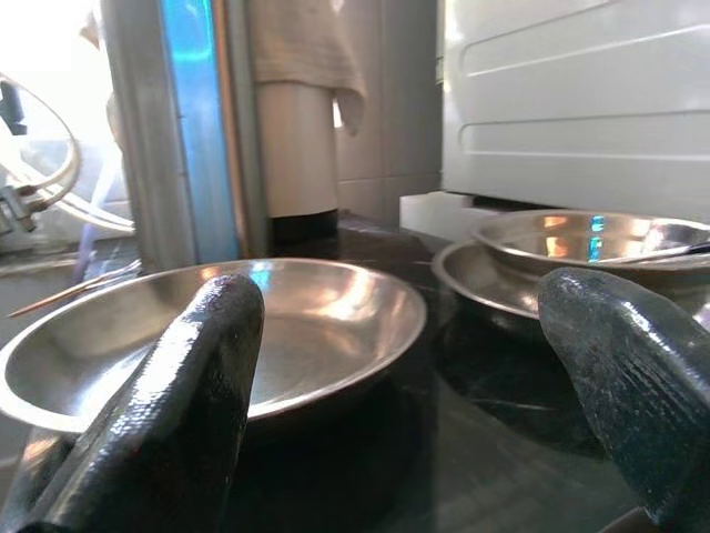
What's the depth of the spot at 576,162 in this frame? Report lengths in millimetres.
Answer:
Roughly 394 mm.
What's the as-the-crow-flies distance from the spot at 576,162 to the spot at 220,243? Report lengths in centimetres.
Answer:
Roughly 32 cm.
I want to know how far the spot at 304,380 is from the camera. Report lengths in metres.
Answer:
Roughly 0.23 m.
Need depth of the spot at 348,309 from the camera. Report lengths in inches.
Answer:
Roughly 10 in.
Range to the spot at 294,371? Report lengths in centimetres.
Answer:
Roughly 23 cm.
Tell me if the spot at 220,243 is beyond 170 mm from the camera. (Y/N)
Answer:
Y.
